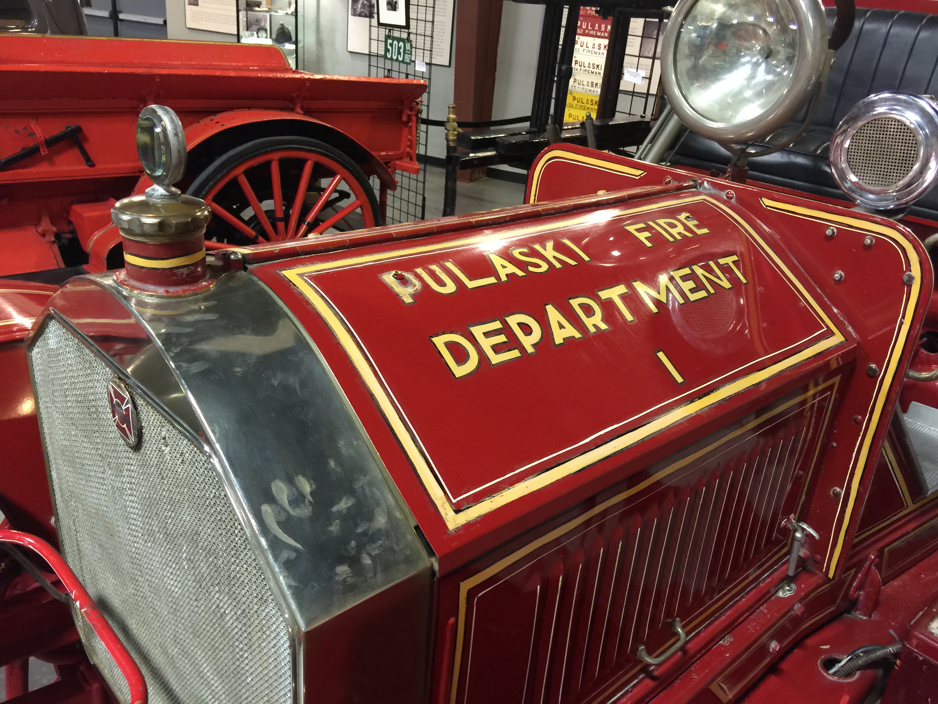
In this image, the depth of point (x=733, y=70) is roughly 5.4 feet.
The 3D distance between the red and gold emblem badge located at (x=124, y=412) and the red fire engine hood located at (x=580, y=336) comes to 1.9 feet.
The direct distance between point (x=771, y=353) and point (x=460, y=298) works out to 1.7 feet.
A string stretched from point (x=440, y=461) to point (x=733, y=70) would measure 3.3 feet.
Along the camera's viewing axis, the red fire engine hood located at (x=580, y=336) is 4.1 feet out.
